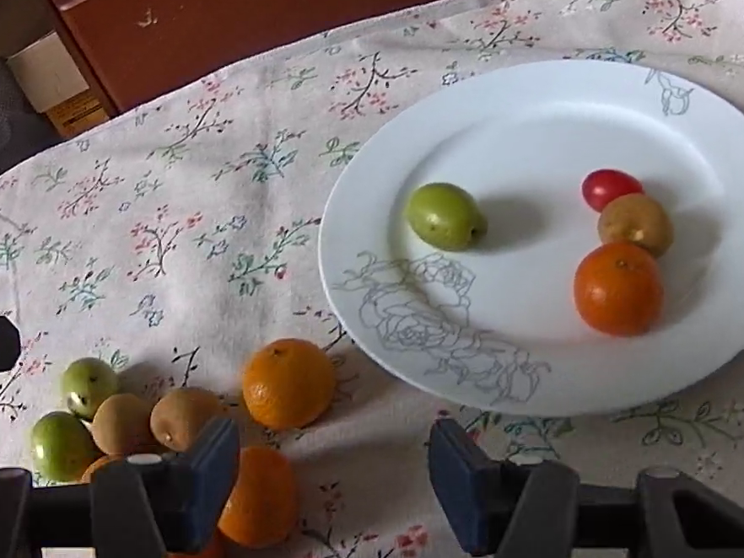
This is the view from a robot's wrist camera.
1. need width of the green fruit near (444,214)
3.3 centimetres.
2. Measure the straight-line distance from the brown fruit near (180,415) to the white plate near (486,328).
11.8 centimetres.
